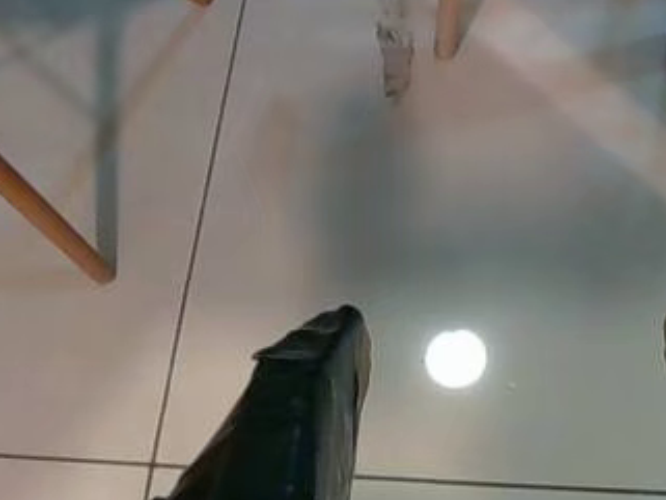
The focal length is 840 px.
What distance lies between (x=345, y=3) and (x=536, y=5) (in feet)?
0.67

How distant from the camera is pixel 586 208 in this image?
0.76m

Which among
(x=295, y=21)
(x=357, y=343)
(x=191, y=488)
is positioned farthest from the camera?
(x=295, y=21)

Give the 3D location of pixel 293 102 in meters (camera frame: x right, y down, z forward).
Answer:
(-0.038, -0.152, 0.879)

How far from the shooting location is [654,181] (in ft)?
2.44

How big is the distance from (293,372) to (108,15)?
3.206 feet

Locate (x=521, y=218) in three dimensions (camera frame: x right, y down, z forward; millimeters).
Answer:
(177, -29, 771)

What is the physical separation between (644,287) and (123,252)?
1.648 ft

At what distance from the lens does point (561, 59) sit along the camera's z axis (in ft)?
2.67

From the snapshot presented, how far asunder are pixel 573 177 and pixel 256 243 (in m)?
0.31

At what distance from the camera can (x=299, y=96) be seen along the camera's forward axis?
879 millimetres

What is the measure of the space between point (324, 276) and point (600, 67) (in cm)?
33.7

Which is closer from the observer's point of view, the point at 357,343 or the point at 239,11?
the point at 357,343

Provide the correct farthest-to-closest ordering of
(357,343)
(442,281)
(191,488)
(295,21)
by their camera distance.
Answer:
1. (295,21)
2. (442,281)
3. (357,343)
4. (191,488)

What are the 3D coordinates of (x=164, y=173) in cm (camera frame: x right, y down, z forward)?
(-16.9, -7.9, 88.7)

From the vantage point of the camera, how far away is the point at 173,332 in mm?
822

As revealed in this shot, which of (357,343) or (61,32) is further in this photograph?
(61,32)

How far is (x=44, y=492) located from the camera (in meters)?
0.80

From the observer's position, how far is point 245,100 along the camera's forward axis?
894 mm

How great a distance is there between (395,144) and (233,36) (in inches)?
9.15

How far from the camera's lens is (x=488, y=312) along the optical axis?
748 mm

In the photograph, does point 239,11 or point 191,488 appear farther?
point 239,11

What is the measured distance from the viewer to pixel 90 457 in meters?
0.80
